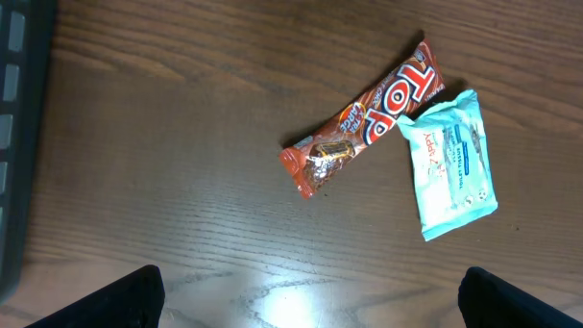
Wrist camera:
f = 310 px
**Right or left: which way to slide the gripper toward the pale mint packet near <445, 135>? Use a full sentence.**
Relative to the end effector, the pale mint packet near <445, 135> falls on the right.

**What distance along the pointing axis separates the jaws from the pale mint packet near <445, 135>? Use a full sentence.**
Looking down the gripper's axis, the fingertips are behind the pale mint packet near <445, 135> by 19.5 centimetres.

